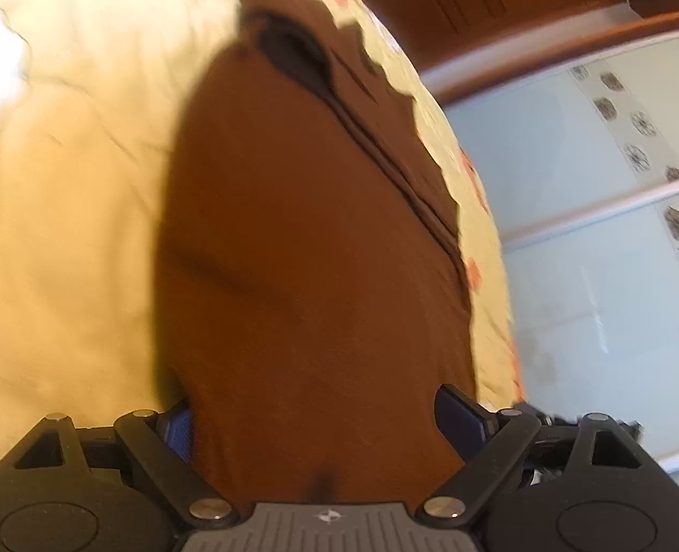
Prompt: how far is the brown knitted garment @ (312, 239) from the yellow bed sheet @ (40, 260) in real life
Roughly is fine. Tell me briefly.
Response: Roughly 6 in in a straight line.

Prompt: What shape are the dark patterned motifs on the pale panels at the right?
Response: Roughly round

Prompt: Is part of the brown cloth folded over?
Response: Yes, near the top

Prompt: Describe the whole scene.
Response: A brown piece of fabric, possibly a garment, lies on a yellowish cloth with some reddish-orange patches. The black gripper is at the bottom of the view, with its jaws on either side of the fabric. Pale glossy panels with dark motifs and brown woodwork are visible at the right and top.

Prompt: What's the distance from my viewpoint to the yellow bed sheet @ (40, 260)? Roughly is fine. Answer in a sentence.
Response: The camera is 4 in from the yellow bed sheet @ (40, 260).

